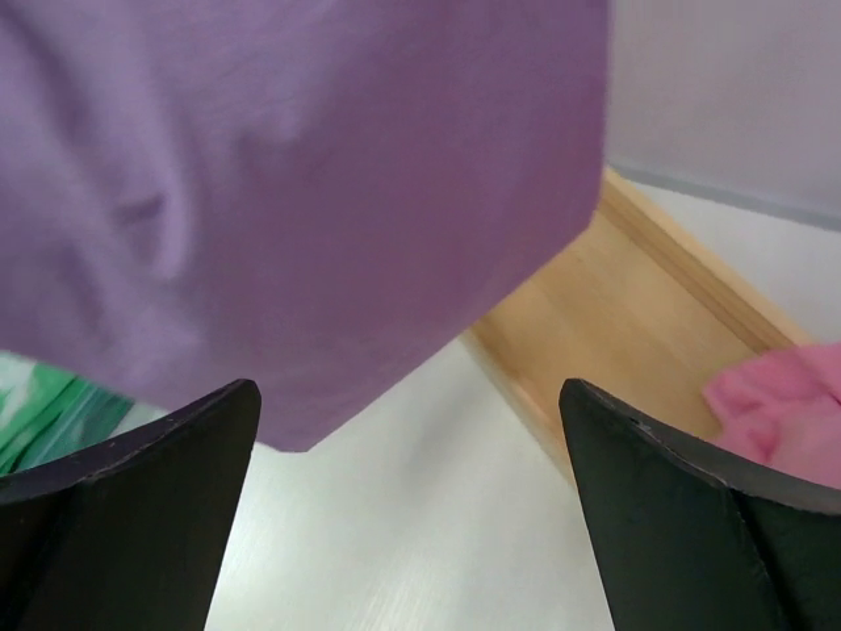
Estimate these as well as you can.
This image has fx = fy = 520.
Query: Suppose a fan blew on the pink garment located at (x=775, y=401) from the side that faces the centre of the picture. Which way would it get pushed, right or left?
Result: right
Query: After a horizontal flip (left swapped with right), which half of the image would the part of the pink garment located at (x=775, y=401) be in, right or left?
Result: left
Query: If this photo were flipped top-to-bottom, on which side would the purple cloth located at (x=281, y=193) appear, left or right?
Result: left
